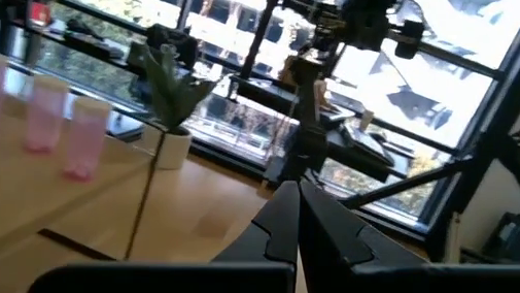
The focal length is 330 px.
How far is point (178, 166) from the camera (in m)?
0.70
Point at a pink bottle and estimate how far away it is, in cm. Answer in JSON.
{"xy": [92, 110], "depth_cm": 24.9}
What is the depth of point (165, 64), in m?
0.65
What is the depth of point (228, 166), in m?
0.80
